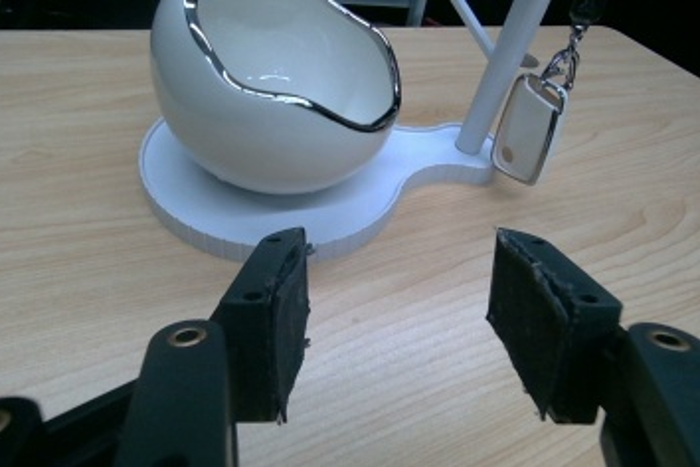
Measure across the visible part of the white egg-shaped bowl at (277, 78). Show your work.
True size: about 12.8 cm
Opposite edges: (157, 96), (400, 96)
Apparent size = 400 - 157 = 243 px
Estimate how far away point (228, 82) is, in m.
0.182
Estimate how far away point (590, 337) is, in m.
0.072
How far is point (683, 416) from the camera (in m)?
0.051
